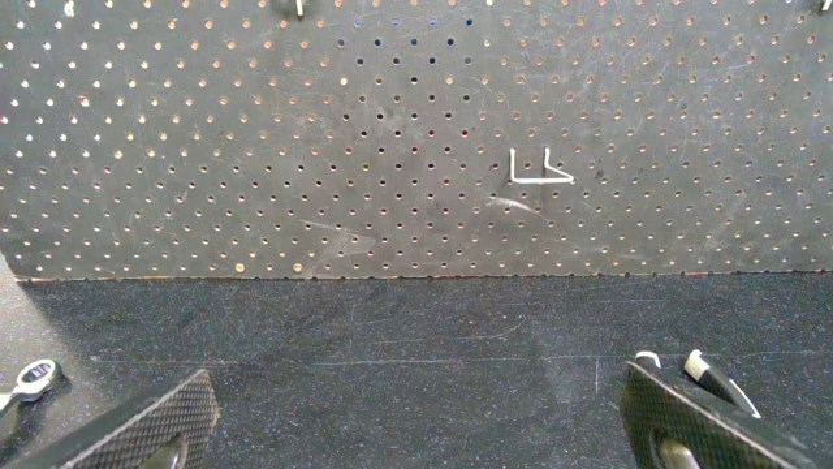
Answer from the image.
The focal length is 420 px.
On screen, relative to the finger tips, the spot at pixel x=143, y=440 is lower.
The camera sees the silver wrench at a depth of 28.9 centimetres.
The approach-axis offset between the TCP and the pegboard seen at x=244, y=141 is 24.8 centimetres.
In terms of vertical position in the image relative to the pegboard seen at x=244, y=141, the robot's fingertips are further down.
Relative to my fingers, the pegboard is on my left.
